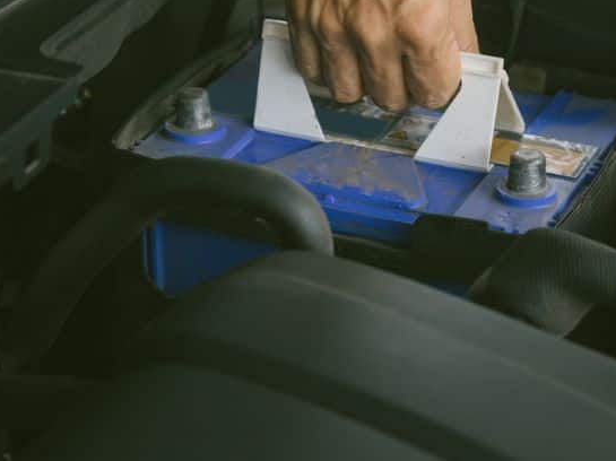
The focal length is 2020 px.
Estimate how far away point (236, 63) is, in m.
1.057
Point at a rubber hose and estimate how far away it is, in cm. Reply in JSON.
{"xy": [137, 217], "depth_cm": 85.4}
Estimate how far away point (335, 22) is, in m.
0.978
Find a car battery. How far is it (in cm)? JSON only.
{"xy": [390, 172], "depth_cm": 96.8}
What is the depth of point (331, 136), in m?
0.999
